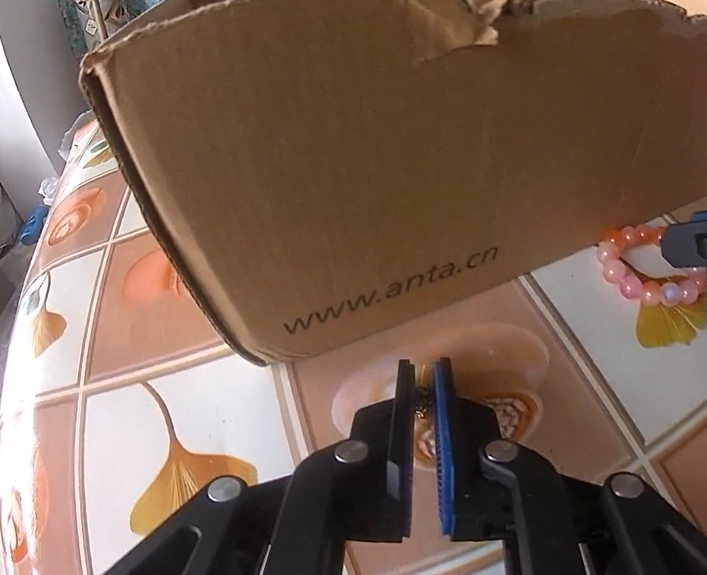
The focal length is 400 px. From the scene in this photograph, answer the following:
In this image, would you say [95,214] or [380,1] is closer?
[380,1]

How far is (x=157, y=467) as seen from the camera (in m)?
0.12

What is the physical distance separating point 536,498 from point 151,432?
13.0 centimetres

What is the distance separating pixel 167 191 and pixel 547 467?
0.318 feet

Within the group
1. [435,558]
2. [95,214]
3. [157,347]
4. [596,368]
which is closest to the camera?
[435,558]

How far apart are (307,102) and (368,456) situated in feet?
0.24

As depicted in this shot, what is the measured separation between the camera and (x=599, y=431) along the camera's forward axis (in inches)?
4.13

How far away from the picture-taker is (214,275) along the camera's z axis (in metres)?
0.10

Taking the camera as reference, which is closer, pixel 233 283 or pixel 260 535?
pixel 260 535

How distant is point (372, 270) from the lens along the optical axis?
0.390 feet

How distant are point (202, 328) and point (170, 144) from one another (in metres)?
0.10

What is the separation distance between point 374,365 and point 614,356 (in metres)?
0.09

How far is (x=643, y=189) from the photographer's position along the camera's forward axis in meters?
0.14

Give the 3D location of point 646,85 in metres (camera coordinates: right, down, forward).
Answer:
(0.092, -0.066, 0.092)

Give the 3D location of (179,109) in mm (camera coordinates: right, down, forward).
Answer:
(-35, -34, 68)

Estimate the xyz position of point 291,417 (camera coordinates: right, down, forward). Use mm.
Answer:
(-21, 43, 129)

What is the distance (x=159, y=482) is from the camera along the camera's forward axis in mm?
118

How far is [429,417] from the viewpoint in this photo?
12.0cm

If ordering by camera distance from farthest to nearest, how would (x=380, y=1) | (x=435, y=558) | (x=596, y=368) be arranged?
(x=596, y=368) → (x=435, y=558) → (x=380, y=1)

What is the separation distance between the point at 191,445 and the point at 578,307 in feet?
0.49

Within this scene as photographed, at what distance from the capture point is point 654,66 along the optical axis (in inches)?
3.41

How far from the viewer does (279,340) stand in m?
0.13

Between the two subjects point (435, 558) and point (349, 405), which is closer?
point (435, 558)
